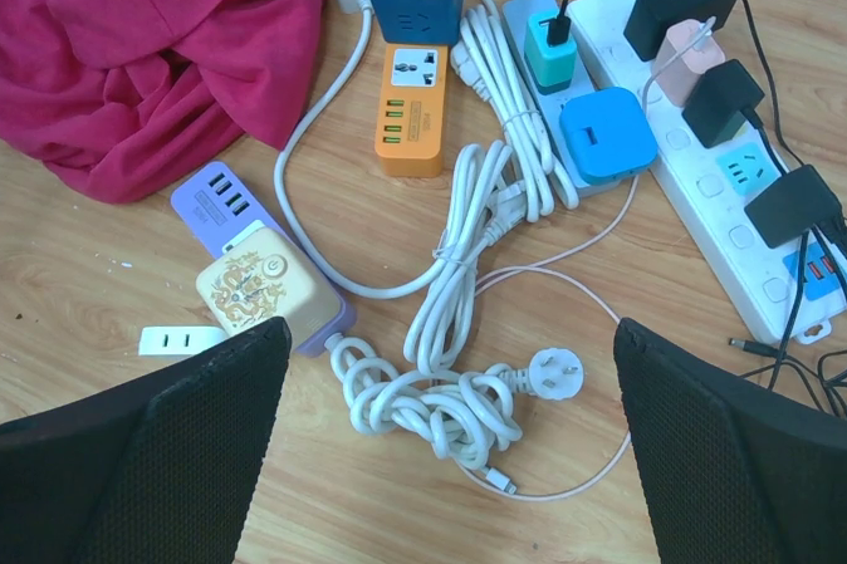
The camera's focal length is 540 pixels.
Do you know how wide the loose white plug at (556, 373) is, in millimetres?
Around 41 millimetres, I'd say.

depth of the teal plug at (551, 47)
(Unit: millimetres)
About 370 millimetres from the camera.

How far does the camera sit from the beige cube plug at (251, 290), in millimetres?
That's 307 millimetres.

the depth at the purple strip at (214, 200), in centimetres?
Looks like 39.0 centimetres.

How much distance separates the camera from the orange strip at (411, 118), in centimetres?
Around 40.4 centimetres.

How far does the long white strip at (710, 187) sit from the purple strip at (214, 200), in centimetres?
Estimated: 35.6 centimetres.

